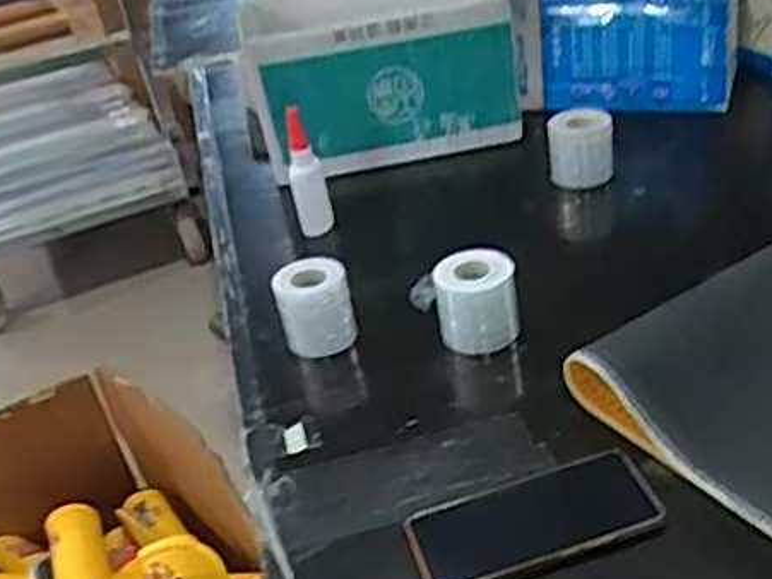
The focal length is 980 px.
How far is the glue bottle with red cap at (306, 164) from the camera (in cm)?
95.0
